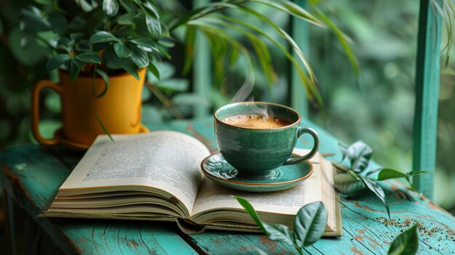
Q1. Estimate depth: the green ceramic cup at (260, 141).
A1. 0.853 metres.

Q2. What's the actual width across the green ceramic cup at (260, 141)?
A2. 0.109 metres.

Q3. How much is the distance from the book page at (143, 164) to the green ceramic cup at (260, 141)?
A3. 0.138 metres.

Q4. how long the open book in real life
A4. 0.285 metres.

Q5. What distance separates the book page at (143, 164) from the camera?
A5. 0.903 metres.

